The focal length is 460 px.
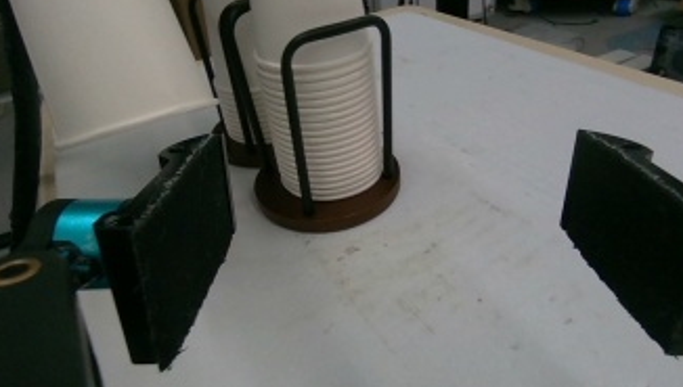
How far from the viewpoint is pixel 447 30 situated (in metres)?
0.599

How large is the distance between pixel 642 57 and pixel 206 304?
224.4 centimetres

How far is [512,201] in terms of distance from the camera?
11.97 inches

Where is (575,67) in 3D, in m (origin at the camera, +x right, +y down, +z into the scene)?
(0.245, -0.132, 0.462)

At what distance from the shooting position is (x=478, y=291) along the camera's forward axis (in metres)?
0.247

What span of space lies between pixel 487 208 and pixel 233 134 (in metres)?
0.215

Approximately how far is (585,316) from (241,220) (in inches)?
8.67

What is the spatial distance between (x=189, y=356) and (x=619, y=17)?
2813 mm

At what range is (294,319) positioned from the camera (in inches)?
9.79

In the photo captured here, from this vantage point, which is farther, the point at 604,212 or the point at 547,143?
the point at 547,143

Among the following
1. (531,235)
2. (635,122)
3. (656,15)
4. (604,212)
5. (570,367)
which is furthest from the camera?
(656,15)

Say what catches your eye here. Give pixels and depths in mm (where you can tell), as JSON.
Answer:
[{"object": "held cup", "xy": [97, 40], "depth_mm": 172}, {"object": "mat", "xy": [411, 247], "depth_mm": 281}, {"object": "dark wire holder", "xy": [325, 208]}]

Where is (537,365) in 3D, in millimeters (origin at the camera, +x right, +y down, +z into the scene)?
(91, 80, 209)

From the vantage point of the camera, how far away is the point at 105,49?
0.568ft

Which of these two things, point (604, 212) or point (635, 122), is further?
point (635, 122)

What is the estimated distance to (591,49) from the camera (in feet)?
6.701

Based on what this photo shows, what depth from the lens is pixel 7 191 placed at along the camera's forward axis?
1735 millimetres

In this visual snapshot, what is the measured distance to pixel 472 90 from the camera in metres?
0.447
